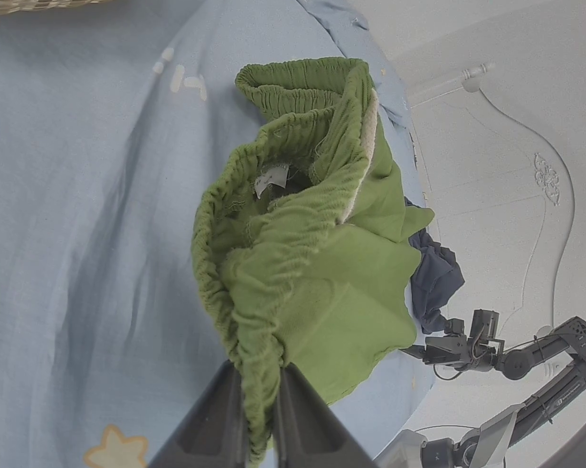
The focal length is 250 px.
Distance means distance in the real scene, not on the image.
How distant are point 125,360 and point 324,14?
73.2 cm

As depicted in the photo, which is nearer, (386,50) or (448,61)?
(448,61)

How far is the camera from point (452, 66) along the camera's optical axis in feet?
3.888

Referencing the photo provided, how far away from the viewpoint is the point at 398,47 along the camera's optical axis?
4.713ft

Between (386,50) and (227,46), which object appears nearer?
(227,46)

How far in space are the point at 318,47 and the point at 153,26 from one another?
0.399 m

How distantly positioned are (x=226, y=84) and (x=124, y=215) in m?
0.150

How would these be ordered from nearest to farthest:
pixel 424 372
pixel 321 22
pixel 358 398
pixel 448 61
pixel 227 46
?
pixel 227 46
pixel 358 398
pixel 321 22
pixel 424 372
pixel 448 61

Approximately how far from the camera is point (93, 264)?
9.5 centimetres

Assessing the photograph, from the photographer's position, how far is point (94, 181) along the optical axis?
0.100 m

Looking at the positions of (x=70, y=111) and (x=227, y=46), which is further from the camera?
(x=227, y=46)

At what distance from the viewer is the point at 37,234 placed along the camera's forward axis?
0.075 metres

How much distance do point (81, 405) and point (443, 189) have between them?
1255 millimetres

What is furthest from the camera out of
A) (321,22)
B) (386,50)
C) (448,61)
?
(386,50)

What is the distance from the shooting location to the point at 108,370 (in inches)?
3.52

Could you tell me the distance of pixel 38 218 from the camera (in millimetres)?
76

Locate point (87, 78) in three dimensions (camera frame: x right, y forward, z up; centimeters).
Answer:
(-11.7, 9.8, 9.3)

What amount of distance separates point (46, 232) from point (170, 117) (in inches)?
4.14

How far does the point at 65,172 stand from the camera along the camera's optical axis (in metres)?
0.088

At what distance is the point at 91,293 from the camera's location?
9.2 cm

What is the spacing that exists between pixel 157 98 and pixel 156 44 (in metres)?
0.053

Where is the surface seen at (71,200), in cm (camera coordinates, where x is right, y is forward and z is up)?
(-10.6, 9.0, 1.7)

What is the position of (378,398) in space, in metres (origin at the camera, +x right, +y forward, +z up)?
(0.138, 0.333, -0.252)
